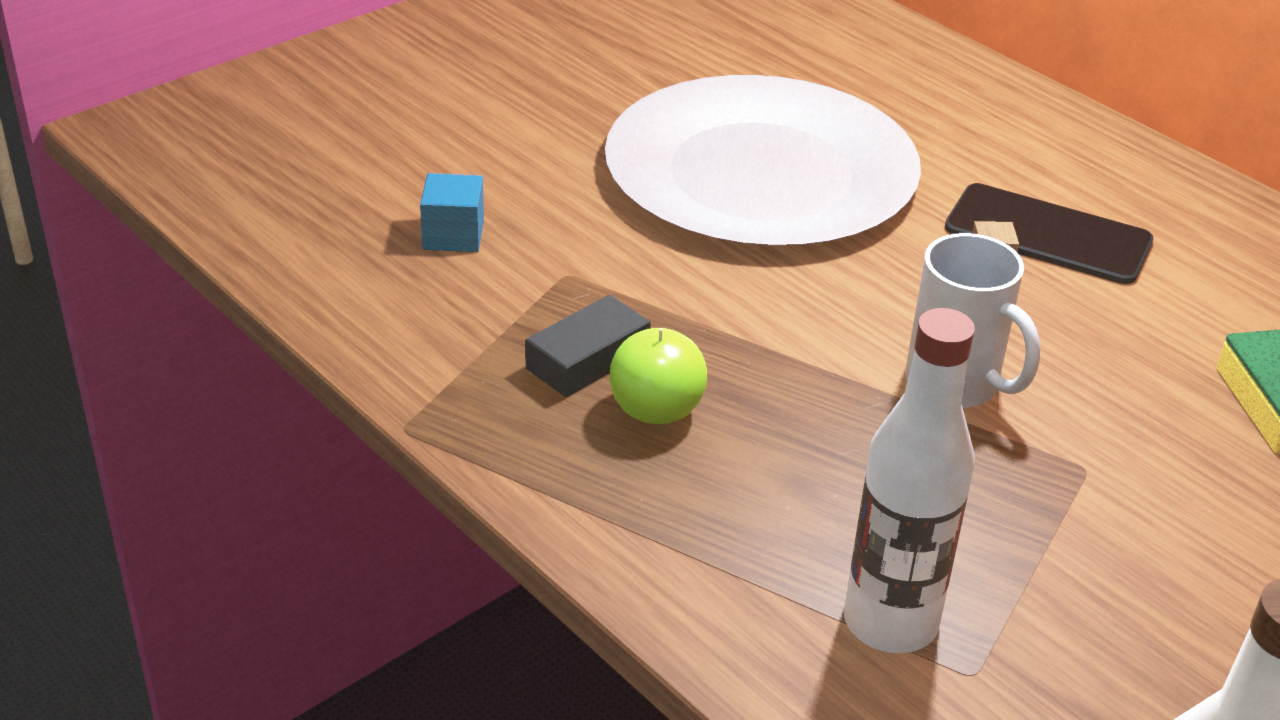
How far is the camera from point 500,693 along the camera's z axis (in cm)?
218.0

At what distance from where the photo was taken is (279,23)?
5.219 ft

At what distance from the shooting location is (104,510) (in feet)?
7.915

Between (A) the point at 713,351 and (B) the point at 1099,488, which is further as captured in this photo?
(A) the point at 713,351

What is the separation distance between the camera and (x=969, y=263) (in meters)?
1.222

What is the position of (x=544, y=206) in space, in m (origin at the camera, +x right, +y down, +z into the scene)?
(-0.079, -0.127, 1.405)

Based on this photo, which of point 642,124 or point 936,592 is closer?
point 936,592

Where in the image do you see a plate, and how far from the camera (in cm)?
[762,159], 146.6 cm

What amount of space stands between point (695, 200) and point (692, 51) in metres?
0.261

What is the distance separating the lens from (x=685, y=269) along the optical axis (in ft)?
4.406

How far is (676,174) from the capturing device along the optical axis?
4.732ft

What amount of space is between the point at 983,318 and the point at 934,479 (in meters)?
0.252

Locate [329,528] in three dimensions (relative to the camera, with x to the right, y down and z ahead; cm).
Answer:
(-36.6, 19.8, 200.1)

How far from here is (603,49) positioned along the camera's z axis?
161.5 centimetres

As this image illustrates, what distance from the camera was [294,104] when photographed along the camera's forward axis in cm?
151.7

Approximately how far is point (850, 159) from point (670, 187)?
0.166m

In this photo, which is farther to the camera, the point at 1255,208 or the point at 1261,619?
the point at 1255,208

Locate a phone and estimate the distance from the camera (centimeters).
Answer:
(1056, 232), 138.7 centimeters

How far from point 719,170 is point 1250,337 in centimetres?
45.5
